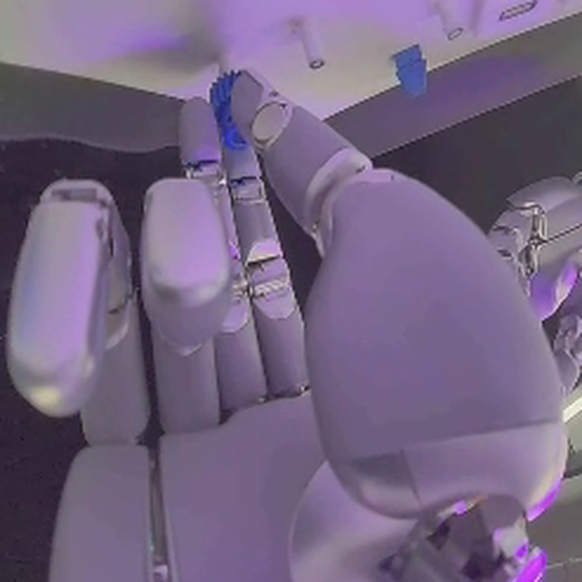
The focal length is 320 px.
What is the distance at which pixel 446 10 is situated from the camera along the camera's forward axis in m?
0.122

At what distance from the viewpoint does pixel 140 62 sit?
11.3 centimetres

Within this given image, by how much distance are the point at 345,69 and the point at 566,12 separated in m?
0.182

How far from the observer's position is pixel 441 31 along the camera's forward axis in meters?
0.155

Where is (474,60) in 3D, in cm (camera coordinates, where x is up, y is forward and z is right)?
(15.7, 21.6, 16.2)

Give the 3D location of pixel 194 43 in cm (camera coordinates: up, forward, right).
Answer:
(8.1, 11.4, -4.3)

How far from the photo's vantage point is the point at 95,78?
0.113 m

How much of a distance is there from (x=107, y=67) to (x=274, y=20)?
0.243 feet

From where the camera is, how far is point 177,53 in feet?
0.381

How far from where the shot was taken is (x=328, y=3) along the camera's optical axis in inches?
4.36

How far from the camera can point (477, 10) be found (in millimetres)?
128

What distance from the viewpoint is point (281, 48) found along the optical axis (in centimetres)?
13.8

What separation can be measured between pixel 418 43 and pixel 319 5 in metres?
0.094

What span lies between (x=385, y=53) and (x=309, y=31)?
0.080m

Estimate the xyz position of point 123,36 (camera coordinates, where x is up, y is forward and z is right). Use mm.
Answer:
(72, 94, -65)

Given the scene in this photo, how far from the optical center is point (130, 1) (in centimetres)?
7.9
